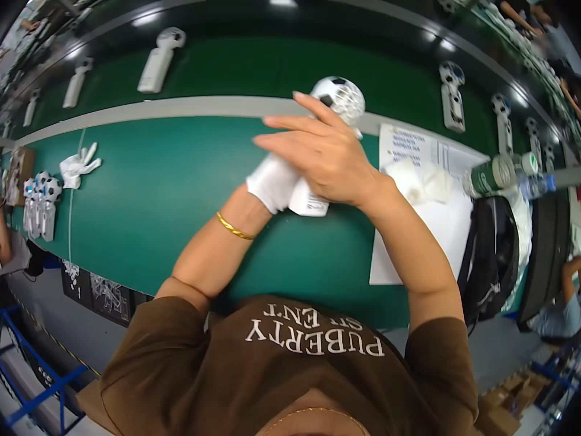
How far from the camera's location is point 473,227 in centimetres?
35.3

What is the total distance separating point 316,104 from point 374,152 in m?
0.186

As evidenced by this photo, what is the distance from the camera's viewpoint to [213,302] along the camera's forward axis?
346mm

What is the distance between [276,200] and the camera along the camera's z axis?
0.871ft

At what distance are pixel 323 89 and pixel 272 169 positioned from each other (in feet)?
0.352

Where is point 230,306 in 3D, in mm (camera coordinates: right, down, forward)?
(-100, 151, 347)

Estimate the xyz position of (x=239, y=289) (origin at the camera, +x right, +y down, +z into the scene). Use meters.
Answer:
(-0.084, 0.119, 0.350)

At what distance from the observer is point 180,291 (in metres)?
0.241

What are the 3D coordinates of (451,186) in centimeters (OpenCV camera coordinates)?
(31.8, -6.2, 35.2)

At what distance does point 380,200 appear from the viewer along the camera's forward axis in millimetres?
238

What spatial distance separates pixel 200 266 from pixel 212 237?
4.3 centimetres

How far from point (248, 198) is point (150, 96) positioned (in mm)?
350

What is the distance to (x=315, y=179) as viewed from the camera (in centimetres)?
21.2

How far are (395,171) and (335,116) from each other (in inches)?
7.02

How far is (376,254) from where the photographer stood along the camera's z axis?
35.3cm

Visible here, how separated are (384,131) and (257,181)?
253 millimetres

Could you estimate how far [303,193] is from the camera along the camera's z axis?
10.28 inches

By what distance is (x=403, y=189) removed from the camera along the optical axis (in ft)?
1.108
